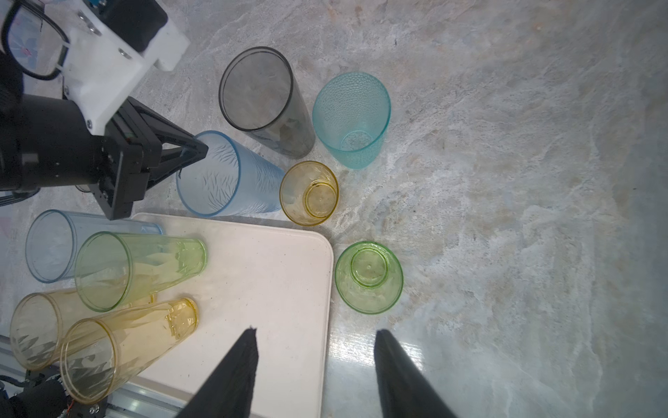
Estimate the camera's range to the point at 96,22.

5.6 inches.

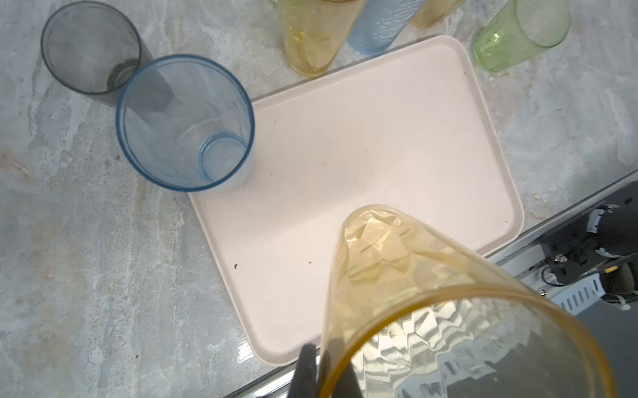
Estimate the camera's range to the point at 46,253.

11.5 inches.

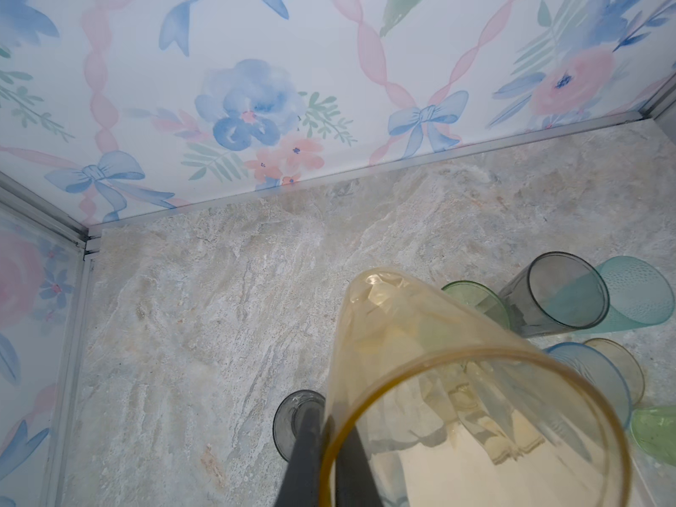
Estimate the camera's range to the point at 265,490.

14.3 inches.

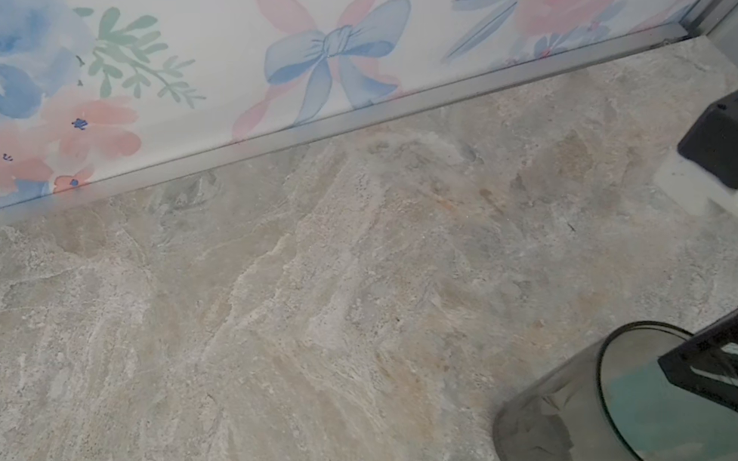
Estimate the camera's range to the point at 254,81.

18.0 inches.

